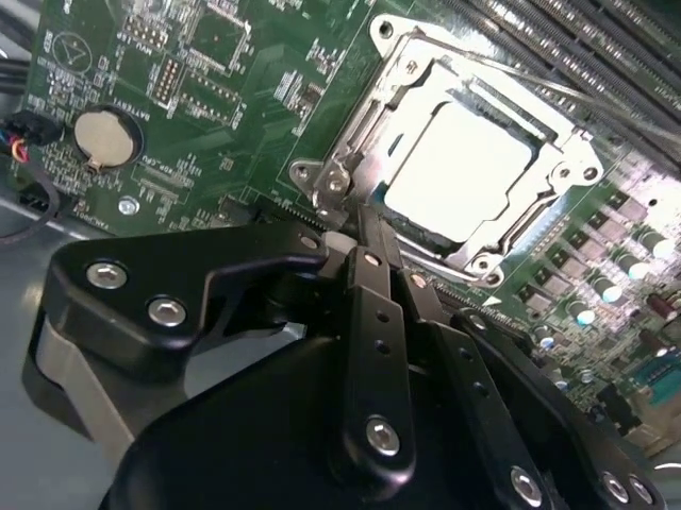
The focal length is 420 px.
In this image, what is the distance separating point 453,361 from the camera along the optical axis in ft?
0.289

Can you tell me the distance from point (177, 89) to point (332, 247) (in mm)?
80

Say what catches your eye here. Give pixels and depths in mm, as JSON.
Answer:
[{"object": "coin battery", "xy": [106, 135], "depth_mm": 147}, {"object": "cpu", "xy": [458, 160], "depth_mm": 150}]

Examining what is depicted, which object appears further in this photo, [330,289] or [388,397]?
[330,289]

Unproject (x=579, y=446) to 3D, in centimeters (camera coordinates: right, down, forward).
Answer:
(4.8, 3.9, 8.4)

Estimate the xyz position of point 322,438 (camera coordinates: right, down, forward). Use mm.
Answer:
(-3, 29, 66)

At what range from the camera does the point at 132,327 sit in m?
0.065

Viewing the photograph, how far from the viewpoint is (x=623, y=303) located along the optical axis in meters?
0.194

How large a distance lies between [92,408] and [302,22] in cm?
12.5

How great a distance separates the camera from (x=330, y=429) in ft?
0.214

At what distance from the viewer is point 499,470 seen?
0.213 ft

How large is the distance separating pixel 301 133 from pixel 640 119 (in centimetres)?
12.2

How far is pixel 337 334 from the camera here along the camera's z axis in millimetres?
91

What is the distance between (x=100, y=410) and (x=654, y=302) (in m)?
0.219

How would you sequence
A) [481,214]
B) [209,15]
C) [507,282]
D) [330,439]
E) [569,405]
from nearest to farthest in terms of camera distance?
[330,439], [569,405], [209,15], [481,214], [507,282]

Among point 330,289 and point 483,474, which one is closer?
point 483,474

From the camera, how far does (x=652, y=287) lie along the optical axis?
0.190 metres

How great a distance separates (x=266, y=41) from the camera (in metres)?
0.139
